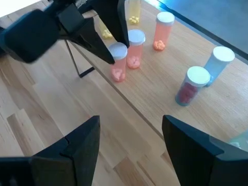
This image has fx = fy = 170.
farther of the pink bottle located at (118, 70) and pixel (48, 17) = the pink bottle located at (118, 70)
pixel (118, 168) distance to camera = 338 mm
camera-to-pixel (92, 105) distance = 410 mm
distance camera to pixel (181, 126) = 87 mm
camera depth of pixel (187, 92) = 223 mm
camera-nearest of pixel (7, 106) and pixel (134, 162) = pixel (134, 162)
line length pixel (134, 162) to the pink bottle located at (118, 70) = 205 mm
